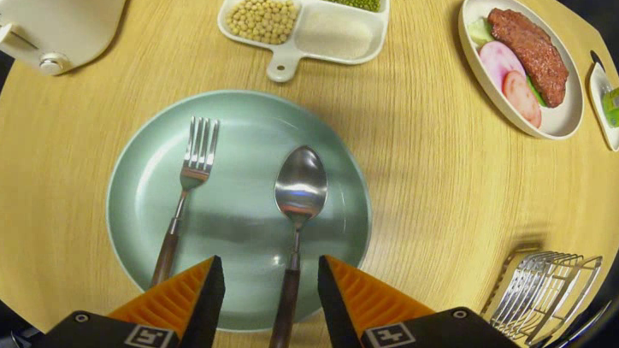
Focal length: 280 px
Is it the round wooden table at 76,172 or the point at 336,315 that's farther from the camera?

The round wooden table at 76,172.

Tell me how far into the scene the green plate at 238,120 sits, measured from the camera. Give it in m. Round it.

Roughly 0.22 m.

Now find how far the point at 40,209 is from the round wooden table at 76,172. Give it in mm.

Roughly 90 mm.

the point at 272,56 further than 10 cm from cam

Yes.

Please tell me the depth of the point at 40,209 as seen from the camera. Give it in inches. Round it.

Roughly 8 in.

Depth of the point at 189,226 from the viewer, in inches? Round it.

Roughly 9 in.

